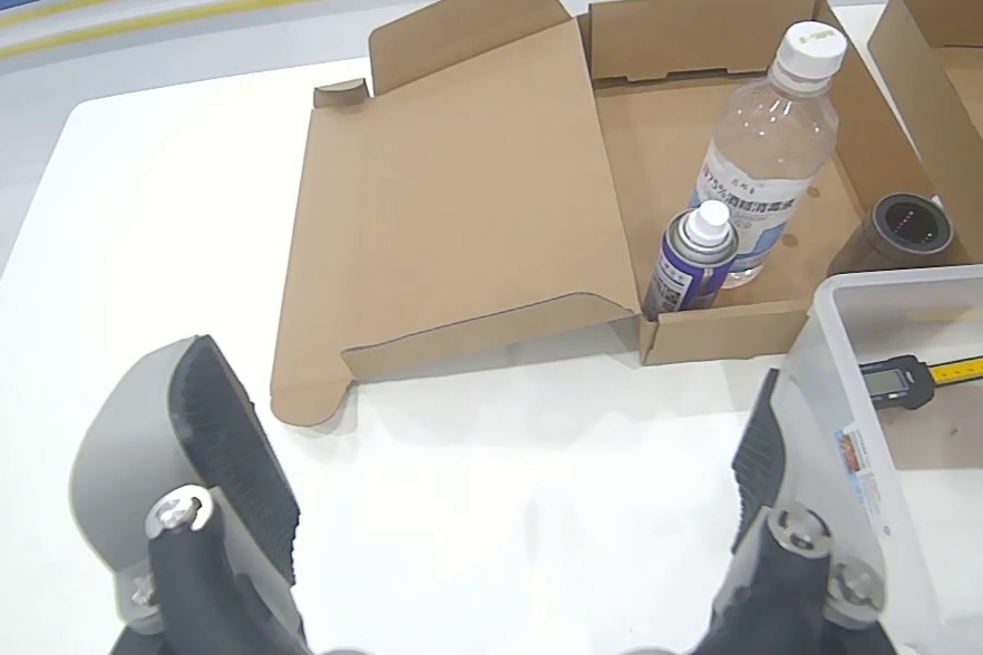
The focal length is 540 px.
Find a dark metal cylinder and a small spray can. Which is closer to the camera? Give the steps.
Dark metal cylinder: at (904, 233), depth ≈ 34.9 cm
Small spray can: at (701, 241), depth ≈ 30.4 cm
Compare the depths: 30.4 < 34.9
Answer: small spray can
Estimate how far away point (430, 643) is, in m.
0.317
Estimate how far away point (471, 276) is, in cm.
38.4
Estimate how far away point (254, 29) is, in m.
2.052
